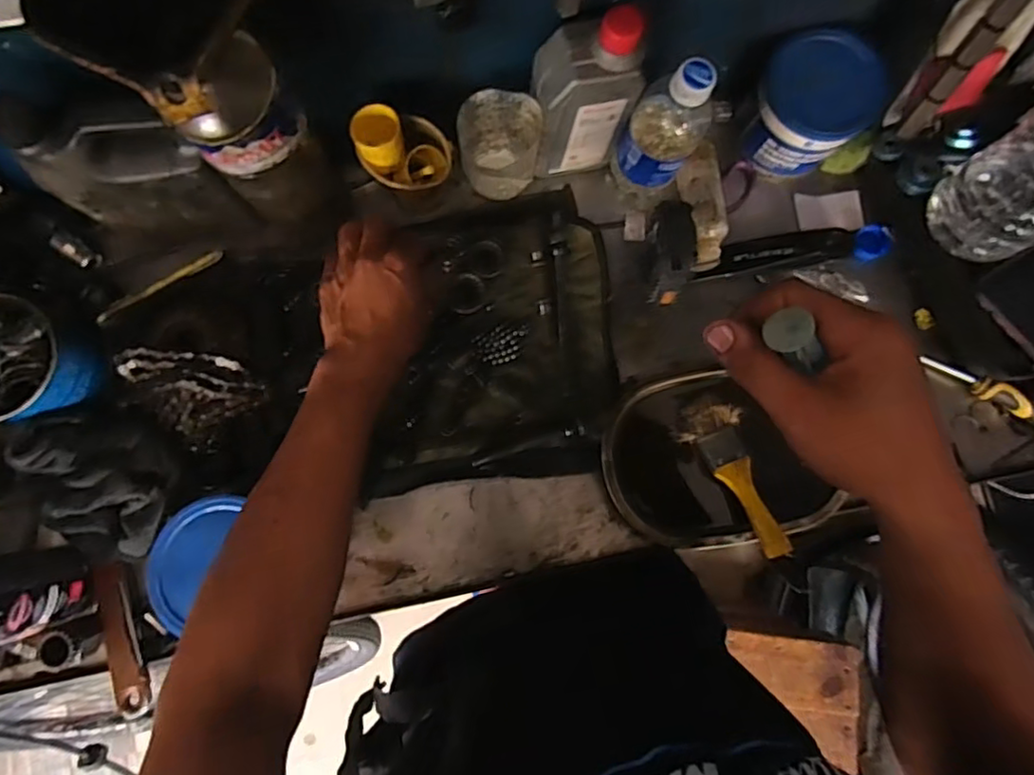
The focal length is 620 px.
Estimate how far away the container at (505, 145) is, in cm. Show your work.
Edges: (498, 89), (498, 201)
Actual size ≈ 10.3 cm
Size in the image = 201 - 89 = 112 px
Distance from the camera = focal length · actual size / size in the image = 620 · 10.3 / 112 = 57.0 cm
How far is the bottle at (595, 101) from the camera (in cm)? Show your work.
Edges: (588, 18), (588, 171)
Actual size ≈ 13.2 cm
Size in the image = 171 - 18 = 153 px
Distance from the camera = focal length · actual size / size in the image = 620 · 13.2 / 153 = 53.5 cm
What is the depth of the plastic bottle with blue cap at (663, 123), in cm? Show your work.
Edges: (712, 62), (619, 191)
Actual size ≈ 13.9 cm
Size in the image = √((712 - 619)² + (191 - 62)²) = 159 px
Distance from the camera = focal length · actual size / size in the image = 620 · 13.9 / 159 = 54.2 cm
